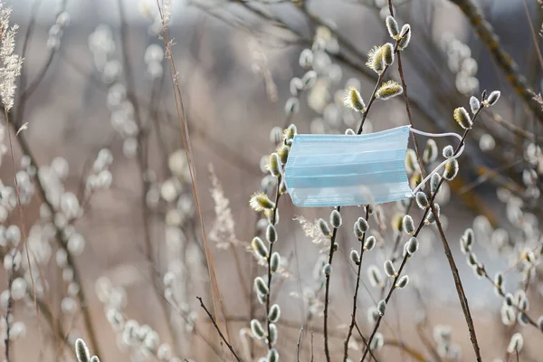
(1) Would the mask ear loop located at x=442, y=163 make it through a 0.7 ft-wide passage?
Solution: yep
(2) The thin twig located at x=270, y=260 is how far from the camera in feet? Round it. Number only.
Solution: 4
